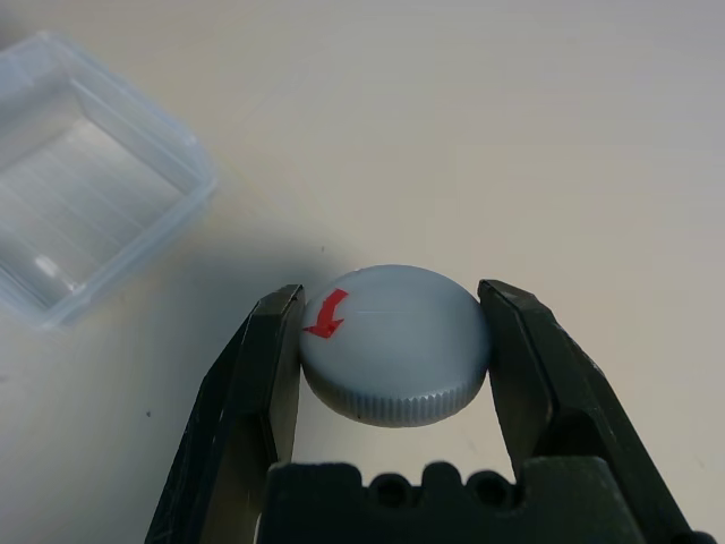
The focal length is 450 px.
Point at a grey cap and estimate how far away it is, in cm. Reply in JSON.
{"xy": [395, 358], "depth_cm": 10.4}
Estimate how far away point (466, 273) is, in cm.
25.5
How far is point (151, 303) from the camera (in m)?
0.221
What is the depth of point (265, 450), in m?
0.082
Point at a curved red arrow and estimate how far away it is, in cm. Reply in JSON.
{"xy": [326, 317], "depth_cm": 11.3}
